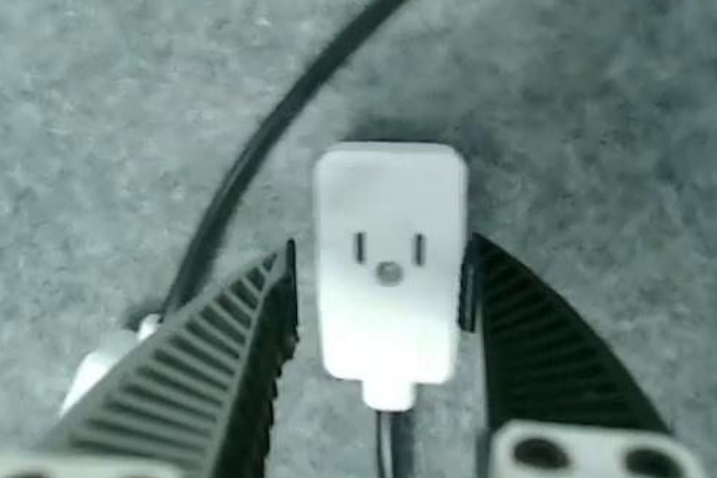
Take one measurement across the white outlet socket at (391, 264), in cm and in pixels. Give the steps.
True size ≈ 5.8 cm
Endpoints: (391, 143), (391, 411)
Apparent size = 411 − 143 = 268 px
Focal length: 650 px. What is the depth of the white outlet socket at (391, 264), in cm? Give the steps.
Distance from the camera = focal length × true size / apparent size = 650 × 5.8 / 268 = 14.1 cm
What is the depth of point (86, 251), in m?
0.16
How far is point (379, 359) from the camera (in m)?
0.14
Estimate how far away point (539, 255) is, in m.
0.15
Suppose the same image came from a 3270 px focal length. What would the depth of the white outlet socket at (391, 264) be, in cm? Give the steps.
Distance from the camera = focal length × true size / apparent size = 3270 × 5.8 / 268 = 70.8 cm
